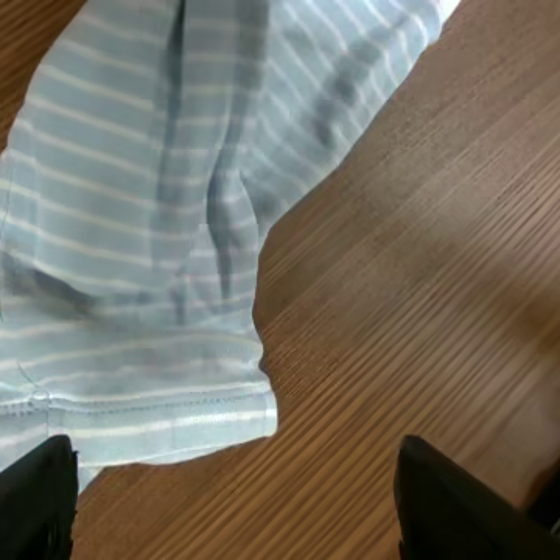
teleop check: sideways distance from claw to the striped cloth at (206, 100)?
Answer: left 0.012 m
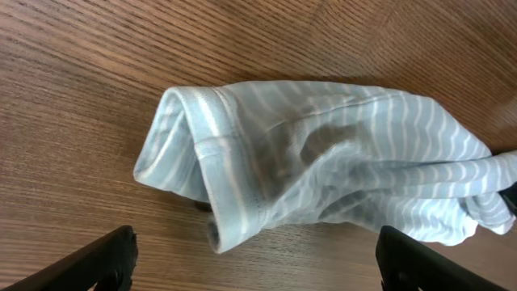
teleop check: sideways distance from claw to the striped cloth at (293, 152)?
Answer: right 0.019 m
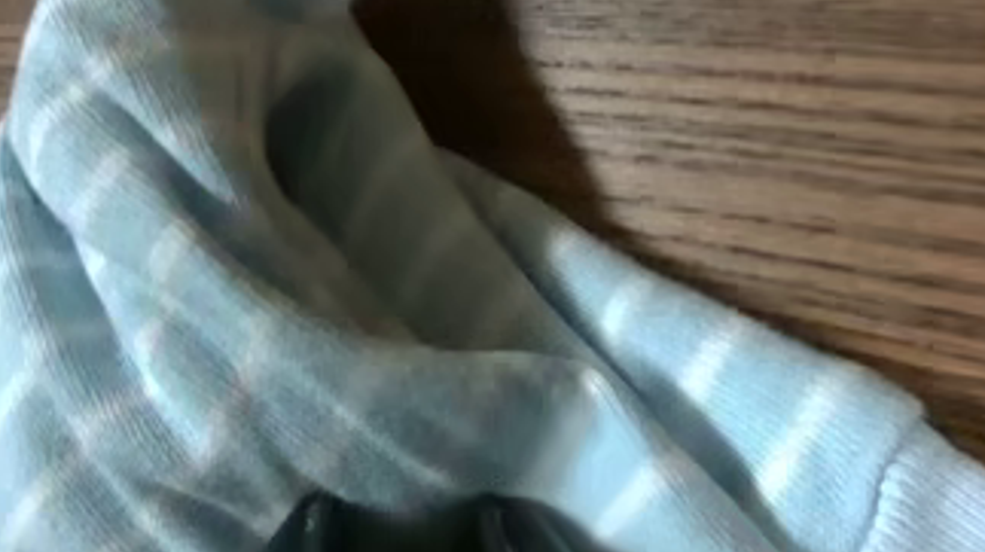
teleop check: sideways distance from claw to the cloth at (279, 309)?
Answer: left 0.015 m
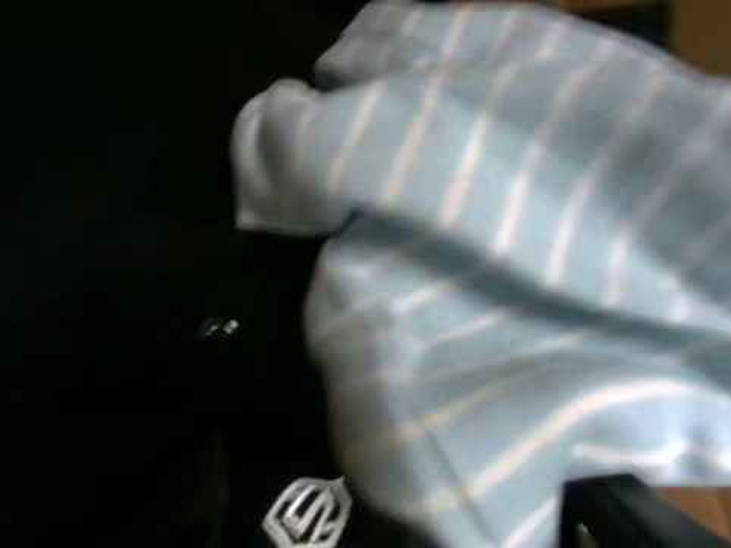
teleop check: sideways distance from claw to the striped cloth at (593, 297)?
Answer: right 0.037 m
